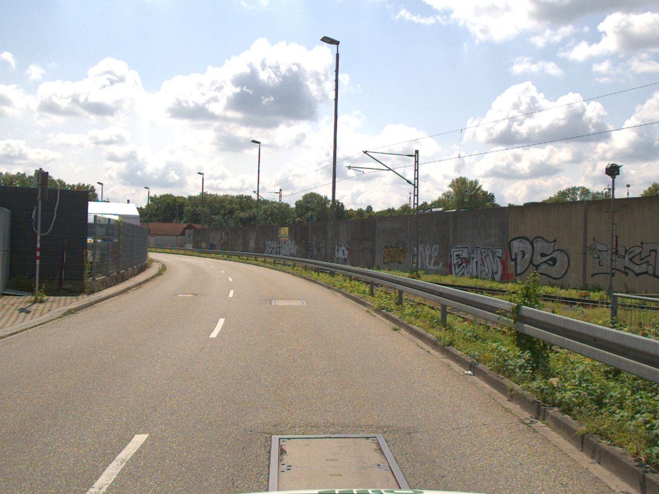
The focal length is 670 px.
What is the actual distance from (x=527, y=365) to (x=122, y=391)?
4.45 m

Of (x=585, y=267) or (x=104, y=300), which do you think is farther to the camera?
(x=585, y=267)

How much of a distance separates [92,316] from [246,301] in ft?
15.9

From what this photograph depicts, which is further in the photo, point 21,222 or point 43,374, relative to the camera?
point 21,222

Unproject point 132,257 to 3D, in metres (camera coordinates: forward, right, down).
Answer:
(29.38, -8.65, 0.46)

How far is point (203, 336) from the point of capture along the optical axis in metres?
11.5

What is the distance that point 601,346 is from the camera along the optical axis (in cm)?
594

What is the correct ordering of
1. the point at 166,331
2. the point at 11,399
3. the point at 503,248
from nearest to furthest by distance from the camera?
the point at 11,399, the point at 166,331, the point at 503,248

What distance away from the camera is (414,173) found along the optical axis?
1629 inches

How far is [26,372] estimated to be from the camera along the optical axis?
8.24m

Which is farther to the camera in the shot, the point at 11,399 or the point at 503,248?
the point at 503,248

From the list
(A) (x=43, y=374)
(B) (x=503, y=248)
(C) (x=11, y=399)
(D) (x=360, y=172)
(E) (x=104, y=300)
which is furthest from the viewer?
(D) (x=360, y=172)

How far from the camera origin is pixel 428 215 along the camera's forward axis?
4500cm

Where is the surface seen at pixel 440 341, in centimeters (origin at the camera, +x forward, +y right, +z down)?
(996, 166, 136)

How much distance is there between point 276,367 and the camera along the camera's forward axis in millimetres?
8584

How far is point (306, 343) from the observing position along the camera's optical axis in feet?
35.3

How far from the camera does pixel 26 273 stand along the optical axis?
19618mm

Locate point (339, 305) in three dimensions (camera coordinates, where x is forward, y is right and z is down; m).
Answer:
(17.93, 0.27, 1.49)

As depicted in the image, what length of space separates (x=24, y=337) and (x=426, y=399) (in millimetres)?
7778

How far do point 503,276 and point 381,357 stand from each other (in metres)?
28.7

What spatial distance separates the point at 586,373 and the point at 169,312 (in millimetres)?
10686

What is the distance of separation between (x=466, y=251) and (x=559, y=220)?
27.4 feet

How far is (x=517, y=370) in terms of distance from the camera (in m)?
7.51
